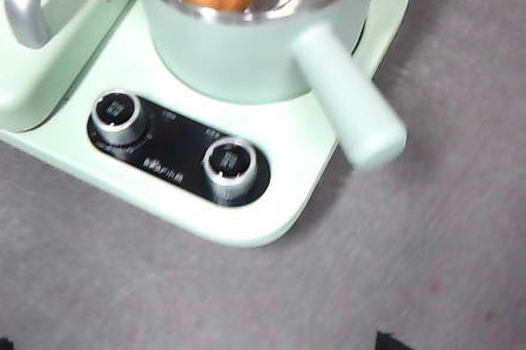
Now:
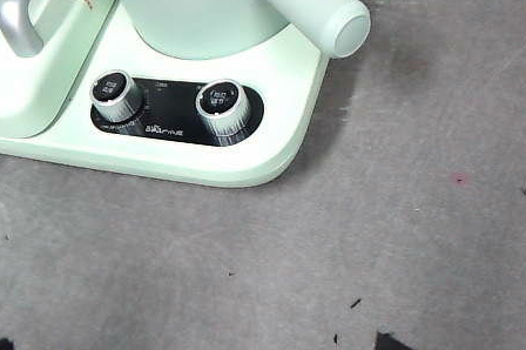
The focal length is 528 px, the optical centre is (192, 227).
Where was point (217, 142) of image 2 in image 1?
[216, 200]
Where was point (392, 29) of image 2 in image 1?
[409, 108]
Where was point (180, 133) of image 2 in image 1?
[179, 177]
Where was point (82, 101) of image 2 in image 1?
[80, 105]
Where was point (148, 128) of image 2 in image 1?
[147, 161]
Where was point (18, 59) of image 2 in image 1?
[19, 43]
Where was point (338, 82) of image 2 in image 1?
hidden
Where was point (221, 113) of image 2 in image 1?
[228, 176]
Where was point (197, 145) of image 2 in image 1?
[195, 195]
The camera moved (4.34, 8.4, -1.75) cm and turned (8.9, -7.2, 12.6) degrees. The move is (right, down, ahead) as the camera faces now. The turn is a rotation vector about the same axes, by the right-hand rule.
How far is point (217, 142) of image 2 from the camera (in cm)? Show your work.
Same point in image 1: (216, 200)
Lens distortion: small
Without the rotation = (216, 200) rotated by (-8.9, 7.2, -12.6) degrees = (285, 270)
Disparity in y = 270 - 142 = 128 px
Pixels from centre = 270 - 227 = 43 px
Depth = (focal length * move down - pixels from centre * move ahead) / disparity = (528 * 8.4 - 43 * (-1.75)) / 128 = (4435.2 - (-75.25)) / 128 = 4510.45 / 128 = 35.2 cm
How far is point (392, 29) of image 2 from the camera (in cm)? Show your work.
Same point in image 1: (409, 108)
Lens distortion: small
Without the rotation = (409, 108) rotated by (-8.9, 7.2, -12.6) degrees = (459, 134)
Disparity in y = 134 - 29 = 105 px
Pixels from centre = 134 - 227 = -93 px
Depth = (focal length * move down - pixels from centre * move ahead) / disparity = (528 * 8.4 - (-93) * (-1.75)) / 105 = (4435.2 - 162.75) / 105 = 4272.45 / 105 = 40.7 cm
